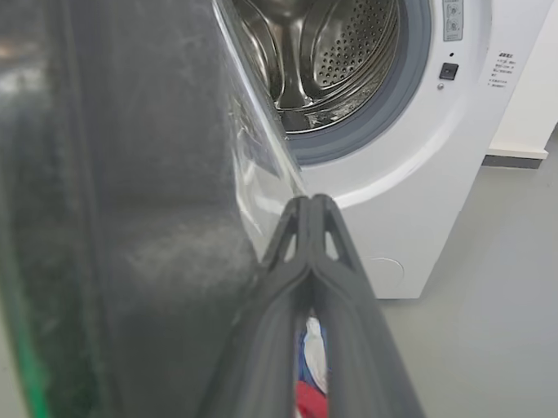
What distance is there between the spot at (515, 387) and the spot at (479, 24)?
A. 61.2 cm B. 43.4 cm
A
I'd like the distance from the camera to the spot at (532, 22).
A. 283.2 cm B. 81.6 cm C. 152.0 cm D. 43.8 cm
D
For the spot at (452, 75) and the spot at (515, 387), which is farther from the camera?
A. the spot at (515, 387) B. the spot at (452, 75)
A
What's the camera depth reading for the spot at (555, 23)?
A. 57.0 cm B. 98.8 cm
B
